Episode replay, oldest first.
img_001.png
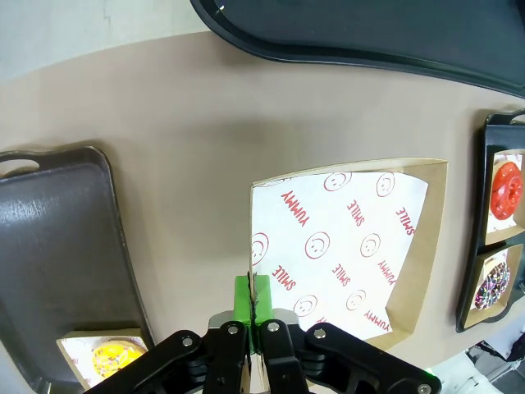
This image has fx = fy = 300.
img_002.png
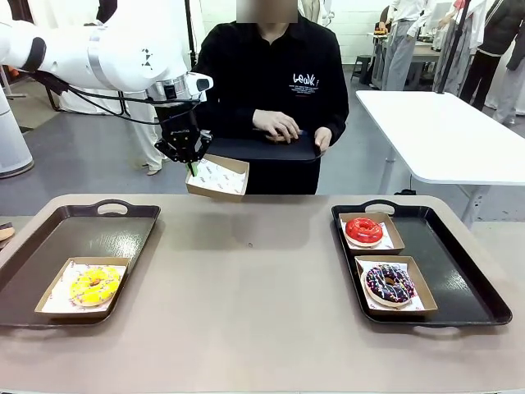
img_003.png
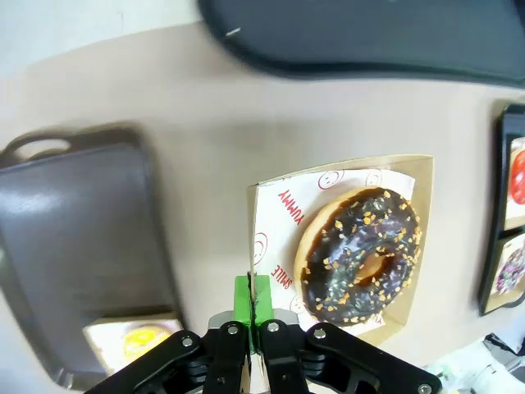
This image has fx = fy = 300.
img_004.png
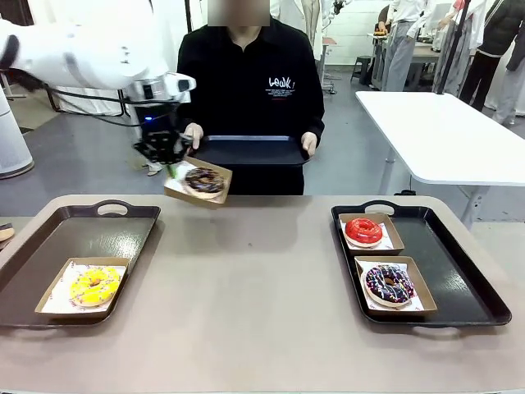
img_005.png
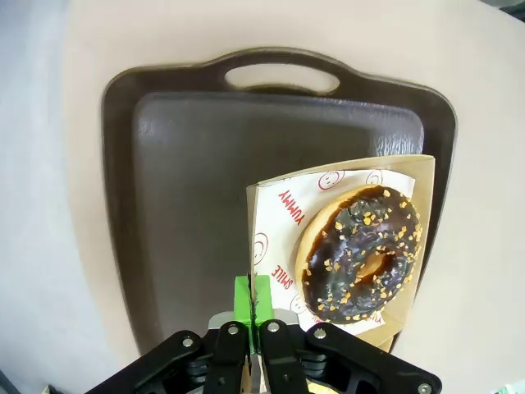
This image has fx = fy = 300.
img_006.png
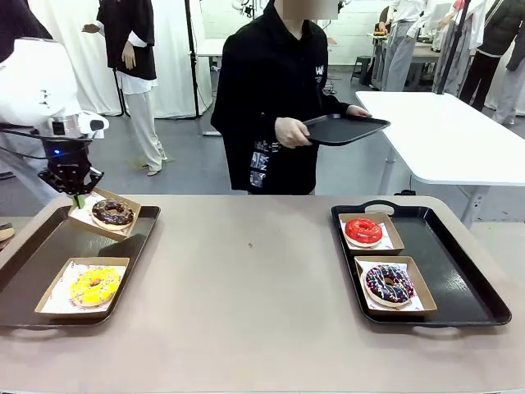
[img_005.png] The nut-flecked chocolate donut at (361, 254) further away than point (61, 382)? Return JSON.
{"value": false}
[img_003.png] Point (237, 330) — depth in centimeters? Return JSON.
{"value_cm": 10.0}
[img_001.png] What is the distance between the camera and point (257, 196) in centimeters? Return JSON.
{"value_cm": 14.6}
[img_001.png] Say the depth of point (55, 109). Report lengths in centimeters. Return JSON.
{"value_cm": 27.0}
